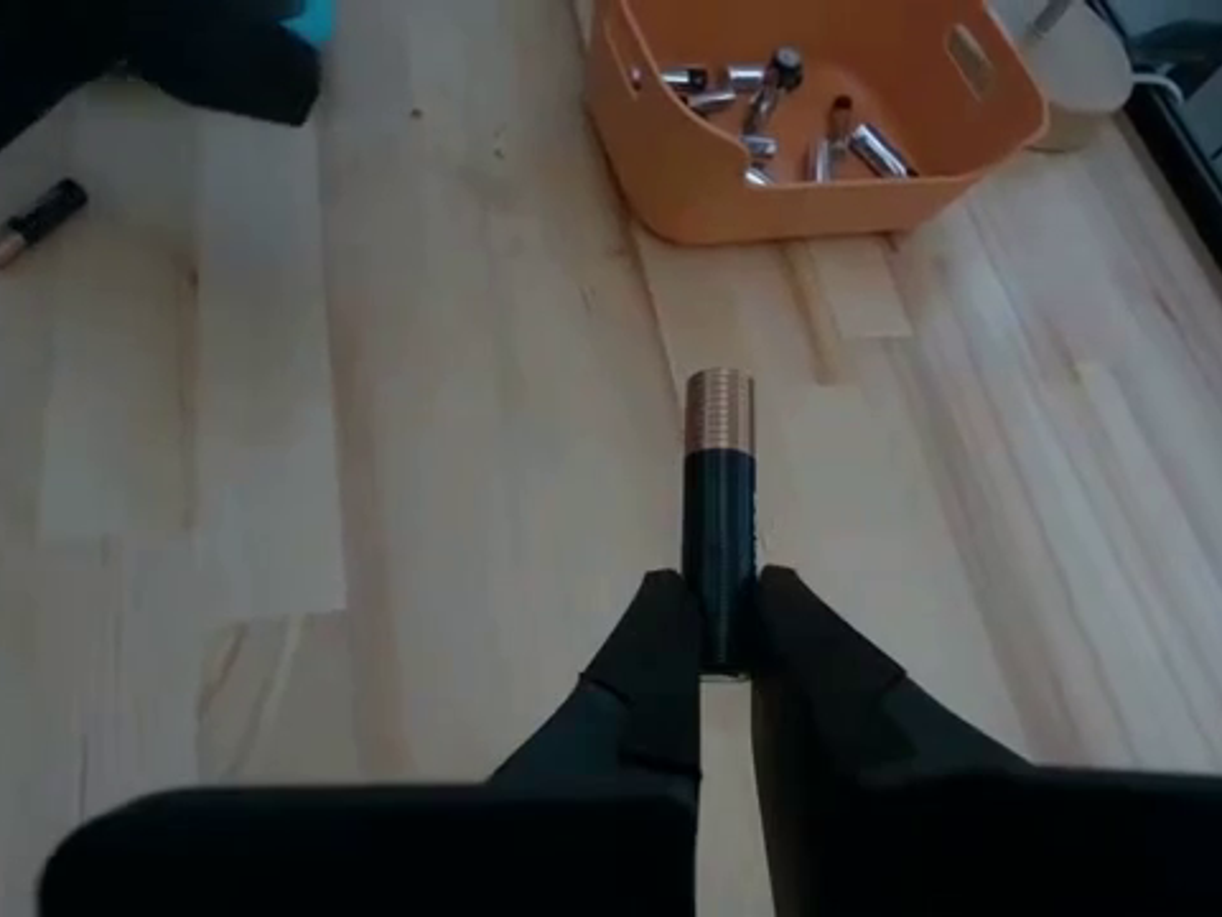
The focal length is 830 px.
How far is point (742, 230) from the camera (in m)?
0.380
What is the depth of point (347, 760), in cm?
25.7
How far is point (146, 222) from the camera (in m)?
0.319
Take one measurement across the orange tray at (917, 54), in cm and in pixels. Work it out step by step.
Physical span ≈ 20.9 cm
Edge pixels: (596, 122), (1045, 122)
Span in pixels = 1045 − 596 = 449 px
